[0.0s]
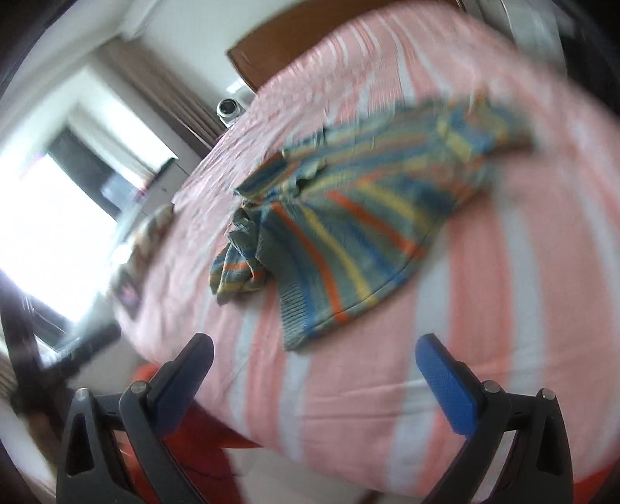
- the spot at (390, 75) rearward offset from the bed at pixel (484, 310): 14 inches
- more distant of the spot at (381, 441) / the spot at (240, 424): the spot at (240, 424)
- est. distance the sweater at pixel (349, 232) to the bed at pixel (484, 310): 5 inches
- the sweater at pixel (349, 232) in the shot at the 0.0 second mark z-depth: 8 inches
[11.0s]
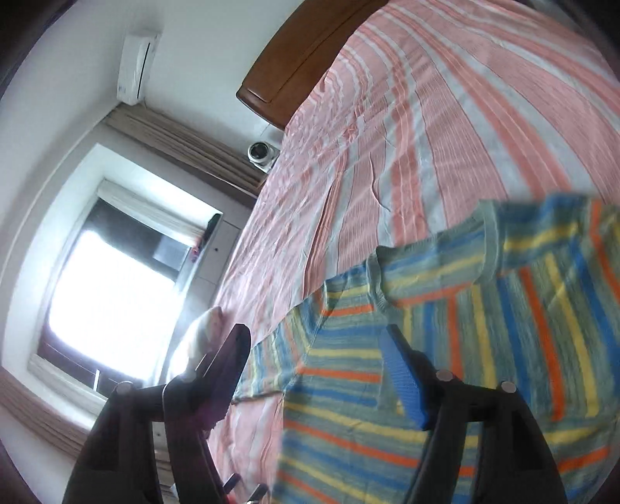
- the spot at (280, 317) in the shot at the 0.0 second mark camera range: 9 inches
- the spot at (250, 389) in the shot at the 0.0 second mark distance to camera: 9 inches
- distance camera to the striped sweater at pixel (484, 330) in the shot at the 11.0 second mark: 6 inches
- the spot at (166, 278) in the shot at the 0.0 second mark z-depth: 19 inches
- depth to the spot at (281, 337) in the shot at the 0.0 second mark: 9 inches
